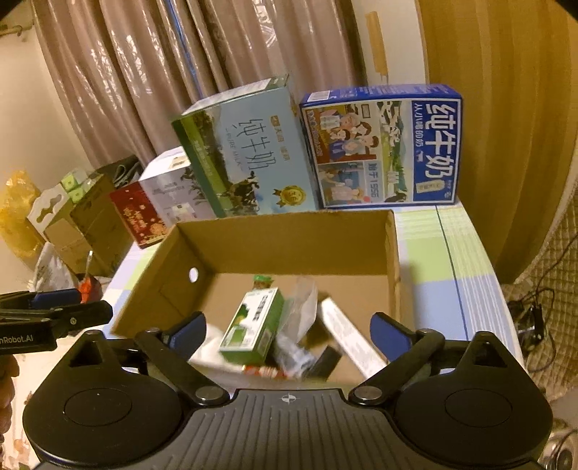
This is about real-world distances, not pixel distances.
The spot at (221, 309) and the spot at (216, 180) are 0.23 m apart.
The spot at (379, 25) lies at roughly 0.55 m from the camera.
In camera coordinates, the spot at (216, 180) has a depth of 0.47 m.
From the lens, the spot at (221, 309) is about 0.43 m away.
